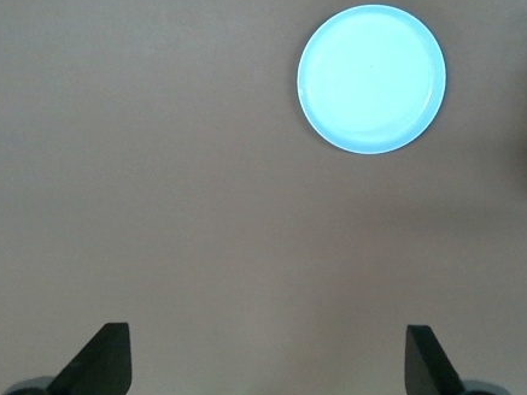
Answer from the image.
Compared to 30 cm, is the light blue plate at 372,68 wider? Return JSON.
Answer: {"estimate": false}
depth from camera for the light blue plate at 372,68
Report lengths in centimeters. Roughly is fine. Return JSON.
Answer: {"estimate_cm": 60}
